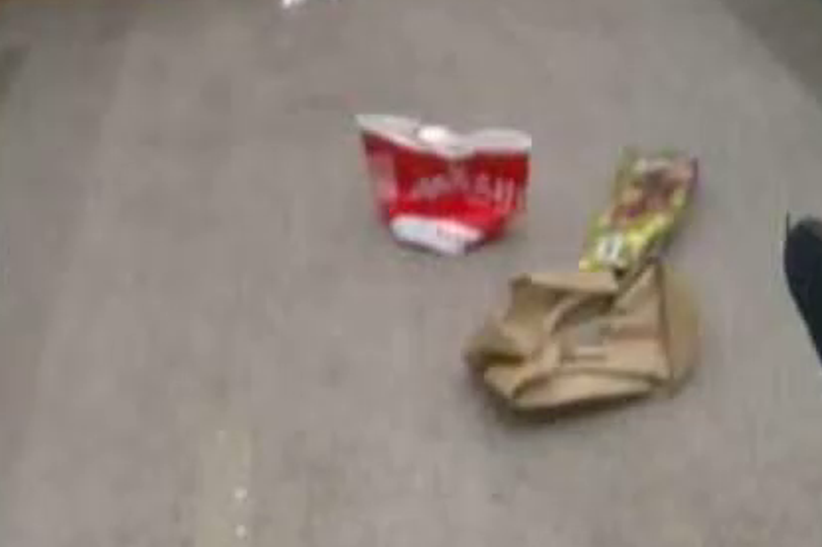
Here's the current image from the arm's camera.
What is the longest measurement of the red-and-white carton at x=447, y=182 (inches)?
5.8in
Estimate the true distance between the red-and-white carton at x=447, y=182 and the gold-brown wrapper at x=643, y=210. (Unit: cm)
17.7cm
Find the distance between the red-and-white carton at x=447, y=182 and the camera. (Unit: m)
0.887m
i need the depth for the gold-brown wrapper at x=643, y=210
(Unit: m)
0.873m
